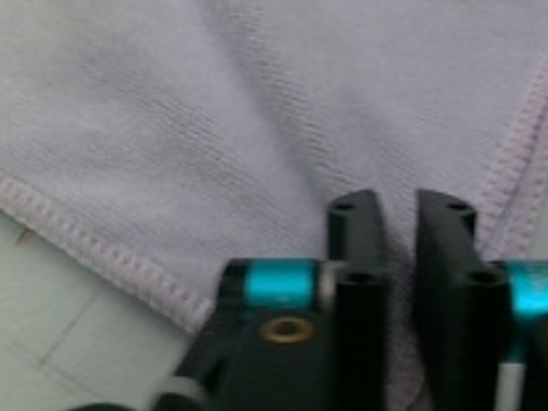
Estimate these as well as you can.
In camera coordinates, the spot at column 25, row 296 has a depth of 4.5 inches.
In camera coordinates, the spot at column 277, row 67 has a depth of 5.4 inches.
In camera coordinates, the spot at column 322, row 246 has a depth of 3.9 inches.
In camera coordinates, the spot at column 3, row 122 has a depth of 5.4 inches.
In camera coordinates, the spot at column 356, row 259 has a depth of 3.1 inches.
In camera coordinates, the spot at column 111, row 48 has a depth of 5.6 inches.
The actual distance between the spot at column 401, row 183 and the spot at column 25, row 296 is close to 3.0 inches.
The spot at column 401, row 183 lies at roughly 4.1 inches from the camera.
